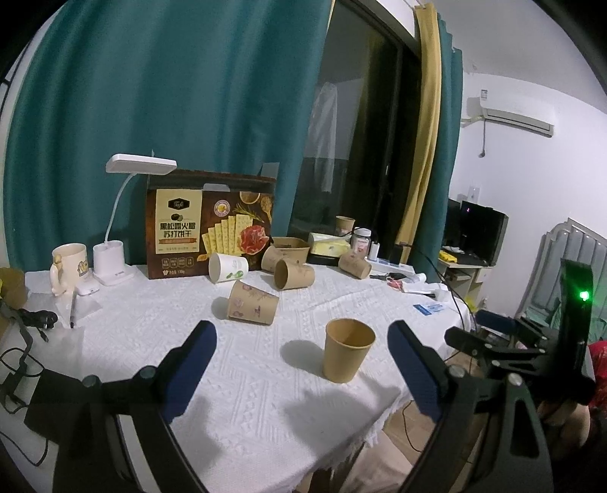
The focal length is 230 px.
1. The point at [386, 128] and the point at [150, 177]: which of them is farther from the lens?
The point at [386, 128] is more distant.
2. I want the one farther from the camera, the point at [263, 107] or the point at [436, 114].
The point at [436, 114] is further away.
3. Please compute the straight-line distance between the point at [386, 128] and the point at [150, 177].
Around 1.304 m, point to point.
4. what is distance of the point at [412, 102] to the camera
It's about 1.067 m away.
5. Tell me how far into the scene the point at [242, 200] sits, measured from the camera.
I'd say 0.551 m.
6. Camera distance of the point at [387, 298]?
The point at [387, 298] sits about 0.593 m away.
